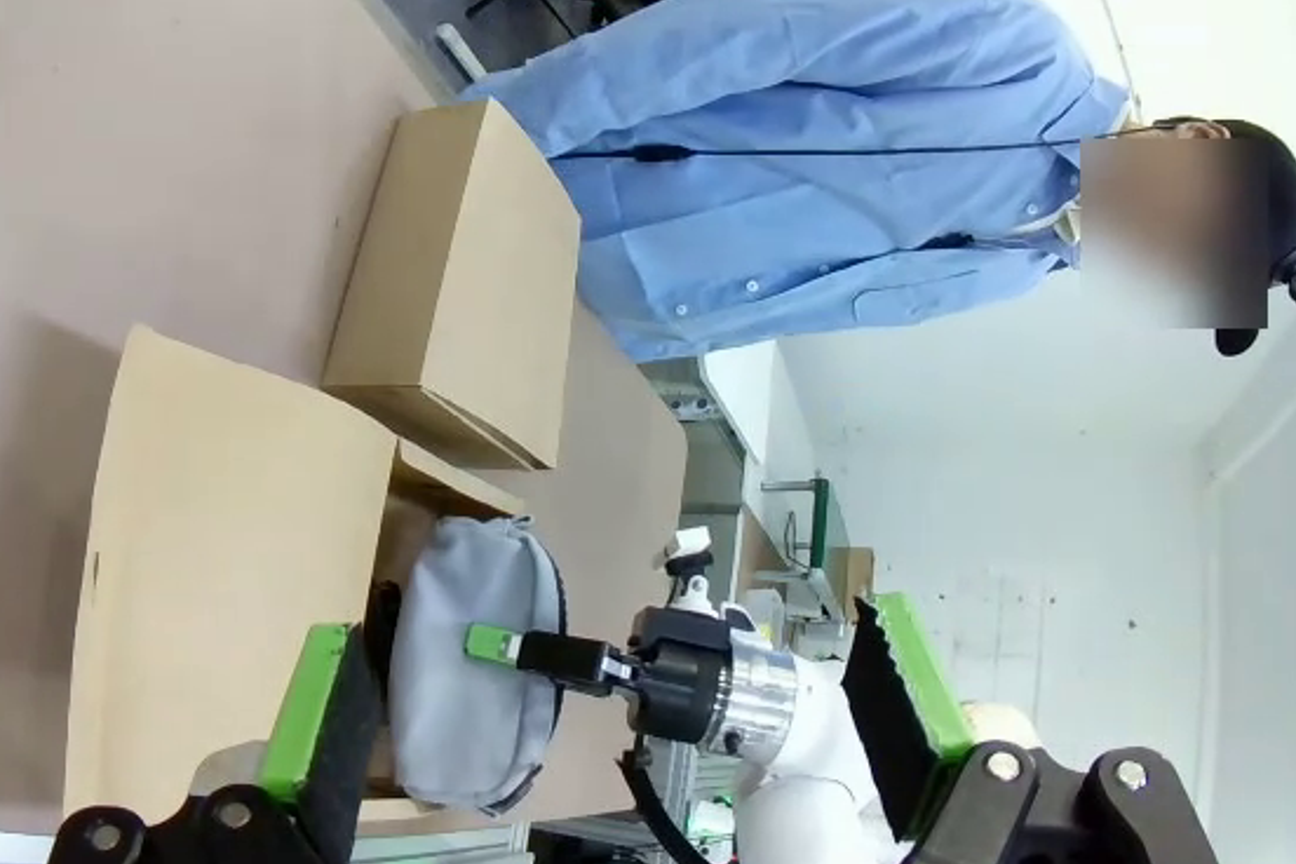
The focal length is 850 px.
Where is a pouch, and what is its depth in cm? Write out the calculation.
Position in the image: (463, 660)
Edges: (471, 808), (481, 524)
Size in the image = √((481 − 471)² + (808 − 524)²) = 284 px
Actual size ≈ 20.2 cm
Distance from the camera = focal length × actual size ÷ size in the image = 850 × 20.2 ÷ 284 = 60.5 cm
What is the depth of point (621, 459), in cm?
109.7
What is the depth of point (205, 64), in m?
0.472
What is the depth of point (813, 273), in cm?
92.8
